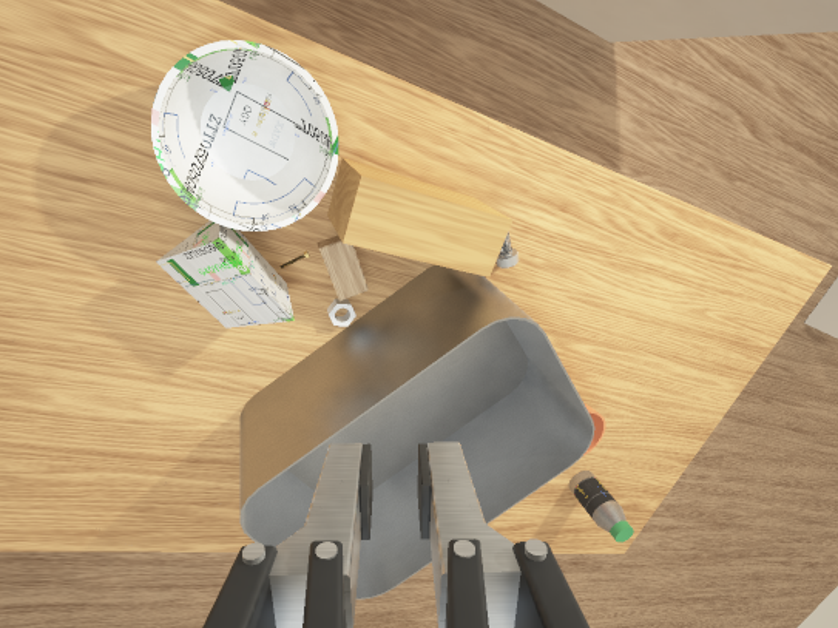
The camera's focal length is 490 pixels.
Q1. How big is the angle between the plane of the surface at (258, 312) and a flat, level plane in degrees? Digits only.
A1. 48

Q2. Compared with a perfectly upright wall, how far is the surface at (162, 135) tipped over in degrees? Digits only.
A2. 13

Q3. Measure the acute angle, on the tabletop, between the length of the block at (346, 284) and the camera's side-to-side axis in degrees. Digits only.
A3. 75

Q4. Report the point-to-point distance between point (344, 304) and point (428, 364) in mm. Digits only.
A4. 137

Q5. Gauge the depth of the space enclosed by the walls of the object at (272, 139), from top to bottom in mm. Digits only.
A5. 60

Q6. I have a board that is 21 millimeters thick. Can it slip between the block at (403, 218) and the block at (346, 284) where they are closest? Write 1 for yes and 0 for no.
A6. 0

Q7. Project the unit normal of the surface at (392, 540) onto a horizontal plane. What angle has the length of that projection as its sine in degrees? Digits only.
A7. 90

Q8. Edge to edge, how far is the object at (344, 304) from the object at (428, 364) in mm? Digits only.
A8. 8

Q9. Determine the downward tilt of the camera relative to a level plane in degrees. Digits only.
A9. 58

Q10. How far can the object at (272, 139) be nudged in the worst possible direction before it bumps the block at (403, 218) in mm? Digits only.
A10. 16

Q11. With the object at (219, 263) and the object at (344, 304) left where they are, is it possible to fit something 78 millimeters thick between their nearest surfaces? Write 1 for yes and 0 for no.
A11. 0

